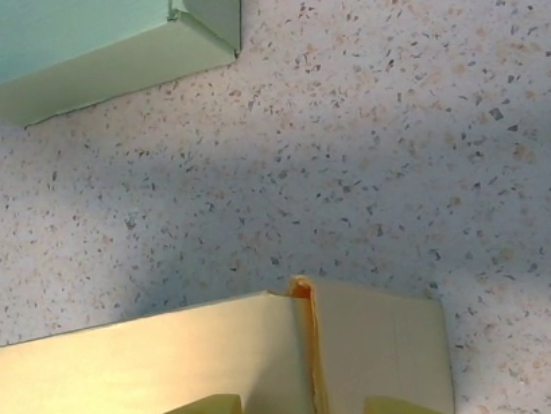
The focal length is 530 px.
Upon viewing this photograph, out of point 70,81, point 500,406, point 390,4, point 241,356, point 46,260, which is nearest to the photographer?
point 241,356

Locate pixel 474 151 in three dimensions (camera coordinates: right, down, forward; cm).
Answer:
(6.9, -1.9, 17.9)

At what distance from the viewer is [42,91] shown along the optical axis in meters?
0.26

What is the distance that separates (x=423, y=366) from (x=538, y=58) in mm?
108

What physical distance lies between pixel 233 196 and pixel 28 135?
148 mm

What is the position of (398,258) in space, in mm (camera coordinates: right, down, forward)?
(44, 18, 187)

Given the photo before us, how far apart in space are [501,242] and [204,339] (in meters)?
0.11

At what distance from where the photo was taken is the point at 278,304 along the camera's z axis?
9.4cm

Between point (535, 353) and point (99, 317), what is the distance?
19.2 cm

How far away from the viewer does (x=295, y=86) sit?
0.22 meters

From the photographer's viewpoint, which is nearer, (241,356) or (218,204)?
(241,356)

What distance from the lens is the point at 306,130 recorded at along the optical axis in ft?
0.70

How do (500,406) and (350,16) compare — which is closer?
(500,406)

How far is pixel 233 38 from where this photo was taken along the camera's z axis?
0.23m

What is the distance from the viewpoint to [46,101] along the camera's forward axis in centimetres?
27.2

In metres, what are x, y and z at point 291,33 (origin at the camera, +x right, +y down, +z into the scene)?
(0.007, -0.073, 0.225)

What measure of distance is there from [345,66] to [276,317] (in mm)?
141

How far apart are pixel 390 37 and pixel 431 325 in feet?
0.36

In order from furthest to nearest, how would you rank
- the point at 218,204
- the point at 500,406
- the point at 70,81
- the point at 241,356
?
the point at 70,81, the point at 218,204, the point at 500,406, the point at 241,356

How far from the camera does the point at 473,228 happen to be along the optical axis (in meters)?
0.17

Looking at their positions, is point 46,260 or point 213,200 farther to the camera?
point 46,260

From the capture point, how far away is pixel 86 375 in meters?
0.11

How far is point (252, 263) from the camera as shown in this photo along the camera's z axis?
0.22 meters
